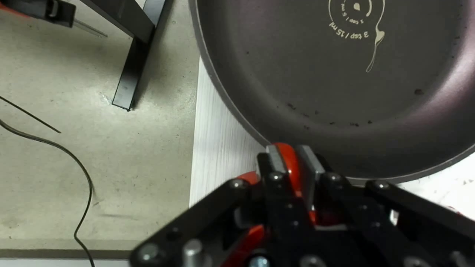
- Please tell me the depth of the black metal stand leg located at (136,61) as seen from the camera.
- 1.026 meters.
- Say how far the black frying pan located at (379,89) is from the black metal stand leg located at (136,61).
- Best guess: 0.945 meters.
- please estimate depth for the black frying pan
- The black frying pan sits about 0.274 meters away.
